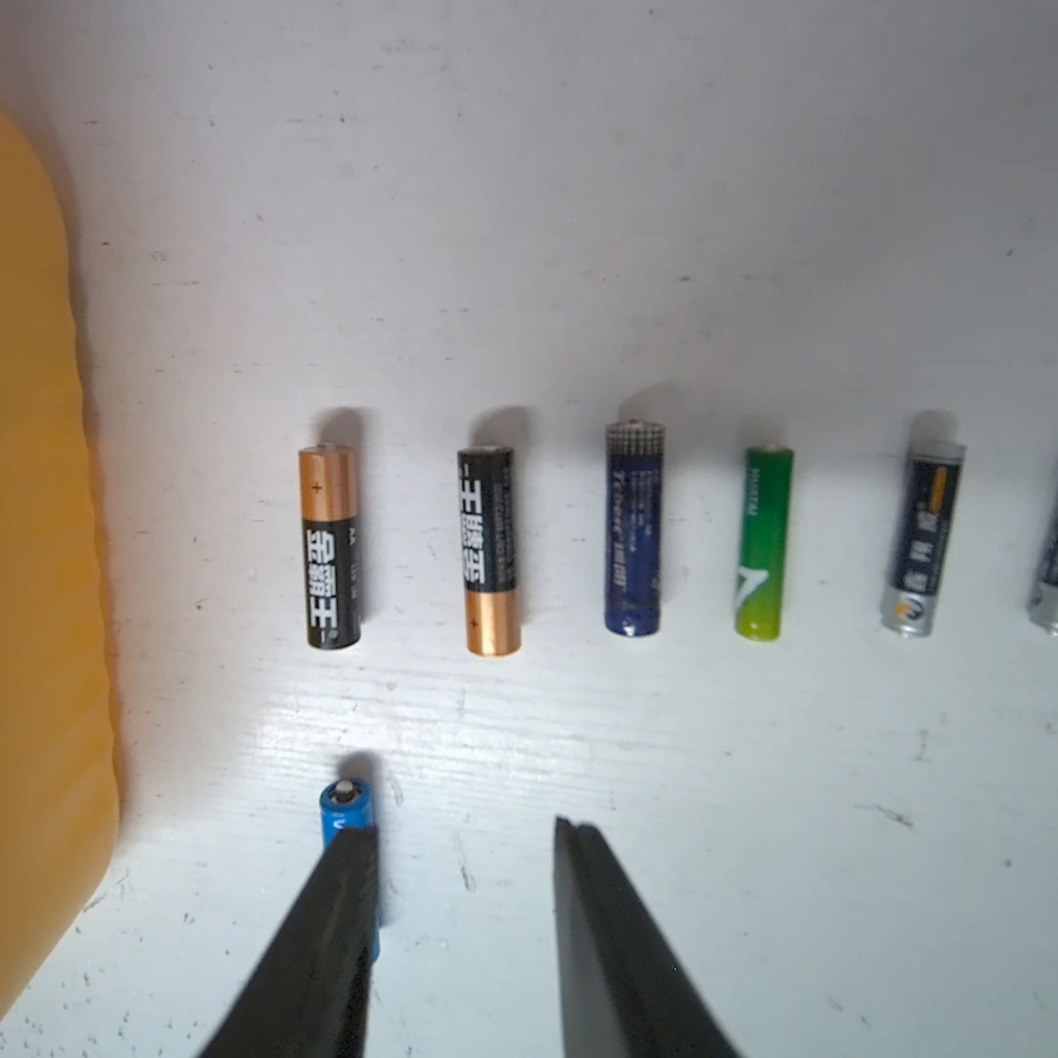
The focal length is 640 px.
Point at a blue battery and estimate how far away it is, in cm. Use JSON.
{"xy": [636, 440], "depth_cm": 14.2}
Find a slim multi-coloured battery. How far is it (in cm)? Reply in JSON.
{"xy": [932, 467], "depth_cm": 14.0}
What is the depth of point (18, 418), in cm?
13.5
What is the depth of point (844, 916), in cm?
16.9
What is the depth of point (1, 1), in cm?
15.5
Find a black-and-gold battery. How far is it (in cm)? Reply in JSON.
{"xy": [485, 463], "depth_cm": 14.8}
